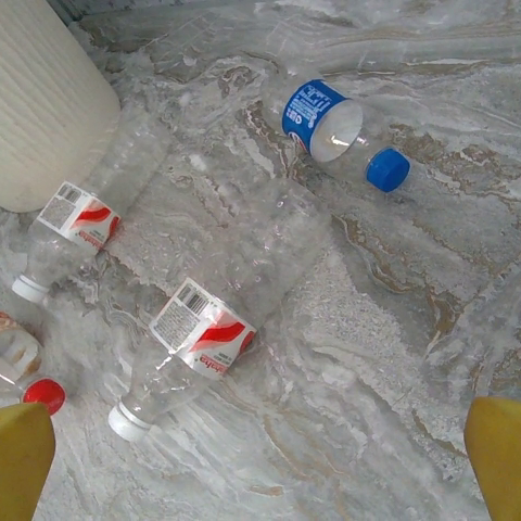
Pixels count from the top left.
**To push the blue cap at pixel x=388, y=168 off the farther of the photo's left and right edges, which side of it do I poke, right or left?**
right

**From the camera's view, which side of the gripper is the blue cap at pixel x=388, y=168 not on, right or left?**
left

